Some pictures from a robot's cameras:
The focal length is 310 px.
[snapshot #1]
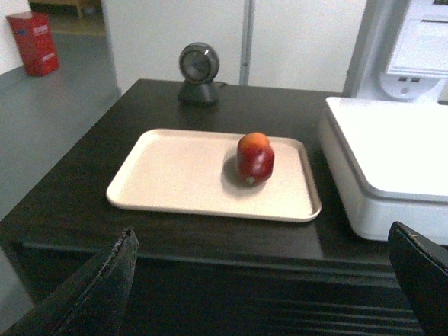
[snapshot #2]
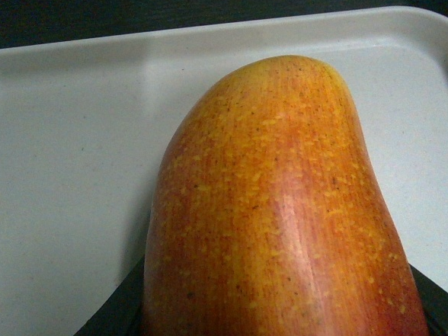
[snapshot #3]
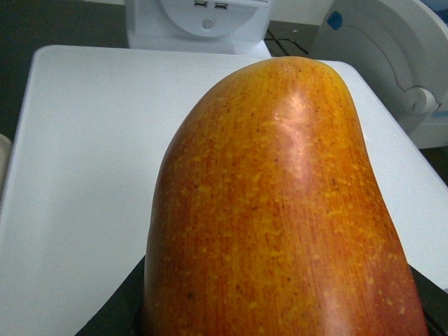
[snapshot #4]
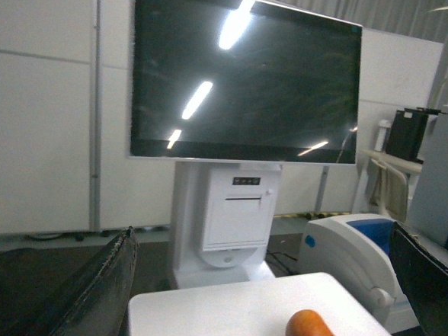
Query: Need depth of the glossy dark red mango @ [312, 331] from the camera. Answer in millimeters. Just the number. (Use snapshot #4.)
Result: 340
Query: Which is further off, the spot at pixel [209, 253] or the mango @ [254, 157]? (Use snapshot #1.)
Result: mango @ [254, 157]
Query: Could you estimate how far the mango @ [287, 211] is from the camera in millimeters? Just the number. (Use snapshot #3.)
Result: 55
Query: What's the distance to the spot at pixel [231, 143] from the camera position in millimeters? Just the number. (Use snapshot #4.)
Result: 433
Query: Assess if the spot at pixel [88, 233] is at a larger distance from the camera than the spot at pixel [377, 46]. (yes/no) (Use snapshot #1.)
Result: No.
